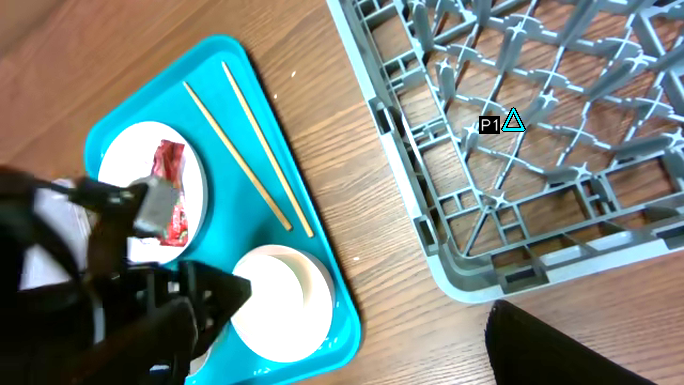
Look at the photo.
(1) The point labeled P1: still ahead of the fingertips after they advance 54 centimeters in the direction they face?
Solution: no
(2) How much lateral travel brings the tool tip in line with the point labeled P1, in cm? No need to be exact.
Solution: Just about 16 centimeters right.
